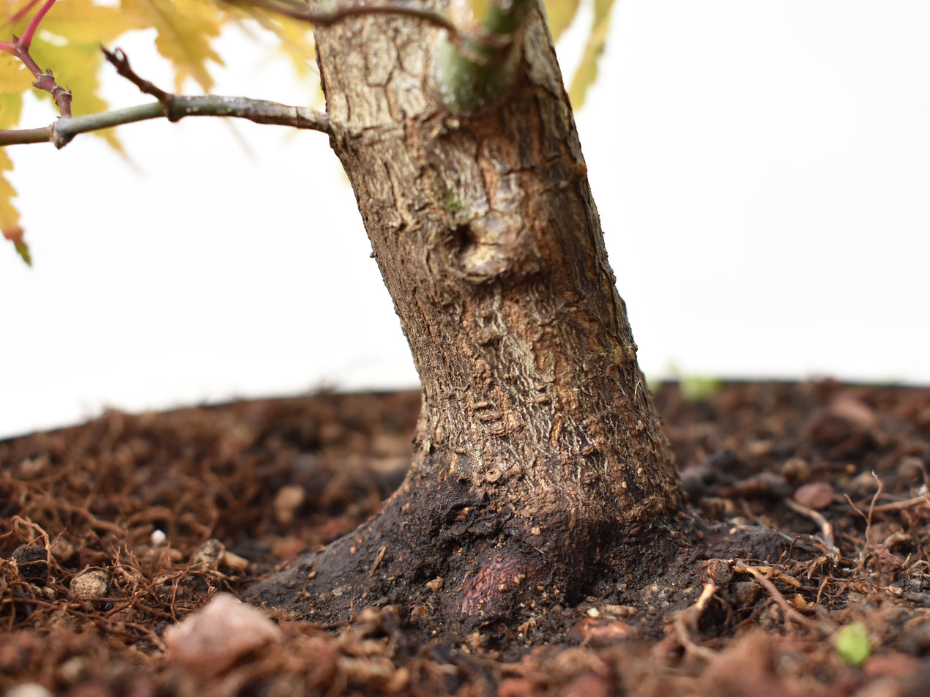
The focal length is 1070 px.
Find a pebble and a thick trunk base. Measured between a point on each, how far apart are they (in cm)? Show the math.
Pebble: pixel (219, 635), depth ≈ 9.6 cm
Thick trunk base: pixel (466, 561), depth ≈ 12.0 cm
Difference in the image plane ≈ 2.1 cm
Depth difference = 12.0 - 9.6 = 2.4 cm
Distance = √(difference in the image plane² + depth difference²) = √(2.1² + 2.4²) = 3.2 cm
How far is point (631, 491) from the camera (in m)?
0.12
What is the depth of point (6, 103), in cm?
12.7
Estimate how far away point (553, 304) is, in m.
0.11
